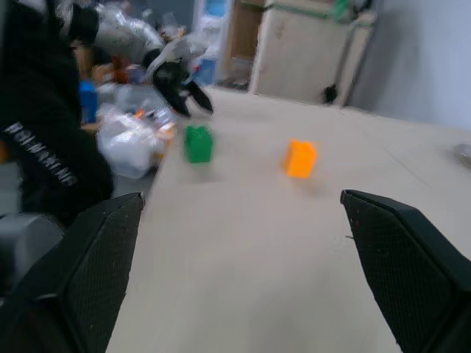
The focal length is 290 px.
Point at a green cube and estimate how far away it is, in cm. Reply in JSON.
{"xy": [196, 144], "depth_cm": 36.3}
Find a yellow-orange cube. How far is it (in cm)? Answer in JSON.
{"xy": [300, 158], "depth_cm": 37.3}
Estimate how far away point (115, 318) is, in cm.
7.5
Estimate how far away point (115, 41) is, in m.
0.45
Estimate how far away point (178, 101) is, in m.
0.47
